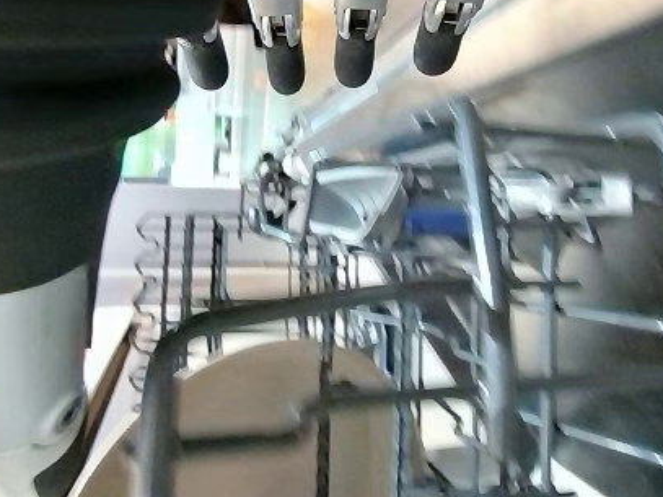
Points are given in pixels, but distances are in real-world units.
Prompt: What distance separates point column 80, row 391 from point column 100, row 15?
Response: Around 7.3 centimetres, point to point.

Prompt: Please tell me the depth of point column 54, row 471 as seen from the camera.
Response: Somewhere near 10.1 centimetres.

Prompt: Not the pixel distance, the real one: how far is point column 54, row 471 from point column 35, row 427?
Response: roughly 1.6 centimetres

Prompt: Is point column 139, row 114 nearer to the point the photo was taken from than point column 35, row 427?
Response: yes

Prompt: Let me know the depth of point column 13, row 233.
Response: That's 6.5 centimetres.

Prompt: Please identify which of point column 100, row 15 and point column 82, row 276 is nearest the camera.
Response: Point column 100, row 15 sits closer.

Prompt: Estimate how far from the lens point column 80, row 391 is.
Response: 9.7 centimetres from the camera.

